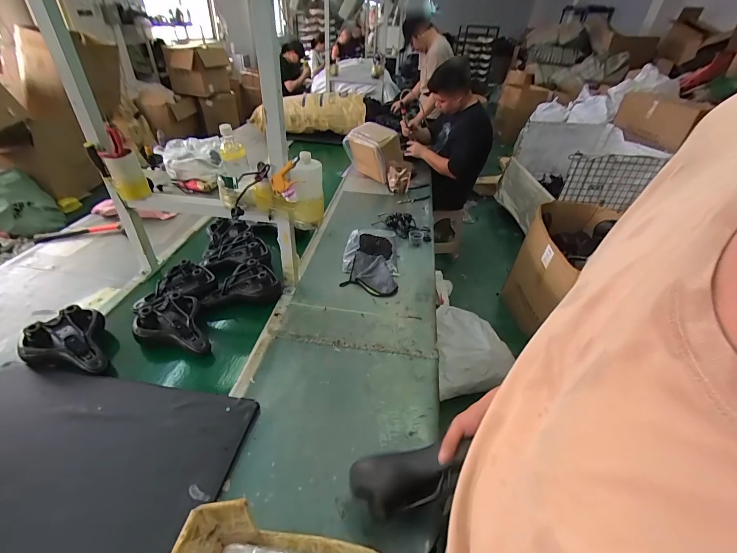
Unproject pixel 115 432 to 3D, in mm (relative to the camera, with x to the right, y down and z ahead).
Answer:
(-559, 345, 752)

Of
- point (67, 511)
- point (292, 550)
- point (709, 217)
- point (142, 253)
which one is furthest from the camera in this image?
point (142, 253)

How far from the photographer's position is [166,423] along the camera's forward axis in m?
0.77

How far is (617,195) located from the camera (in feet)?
7.55

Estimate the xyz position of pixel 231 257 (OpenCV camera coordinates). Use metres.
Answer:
(-0.498, -0.069, 1.242)

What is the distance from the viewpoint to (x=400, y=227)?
4.981 ft

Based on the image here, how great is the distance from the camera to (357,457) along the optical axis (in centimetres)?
75.7

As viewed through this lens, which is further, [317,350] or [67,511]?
[317,350]

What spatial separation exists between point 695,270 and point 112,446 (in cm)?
98.0

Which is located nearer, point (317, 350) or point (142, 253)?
point (317, 350)

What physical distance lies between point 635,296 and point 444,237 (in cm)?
250.6

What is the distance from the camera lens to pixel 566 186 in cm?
228.0

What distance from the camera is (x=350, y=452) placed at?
0.76 metres

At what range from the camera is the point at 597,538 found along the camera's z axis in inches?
6.39

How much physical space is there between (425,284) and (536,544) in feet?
3.57

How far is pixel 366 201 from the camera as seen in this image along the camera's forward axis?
5.712 ft

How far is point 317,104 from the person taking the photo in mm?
2322

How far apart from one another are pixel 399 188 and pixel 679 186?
1628 millimetres

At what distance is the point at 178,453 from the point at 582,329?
813mm

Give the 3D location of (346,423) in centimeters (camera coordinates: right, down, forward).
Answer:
(-5.3, 35.1, 81.1)

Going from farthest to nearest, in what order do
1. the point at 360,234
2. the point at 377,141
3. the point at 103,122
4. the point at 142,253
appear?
the point at 377,141 → the point at 360,234 → the point at 142,253 → the point at 103,122

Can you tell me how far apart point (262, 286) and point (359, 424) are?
0.54m

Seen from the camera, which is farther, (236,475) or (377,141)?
(377,141)
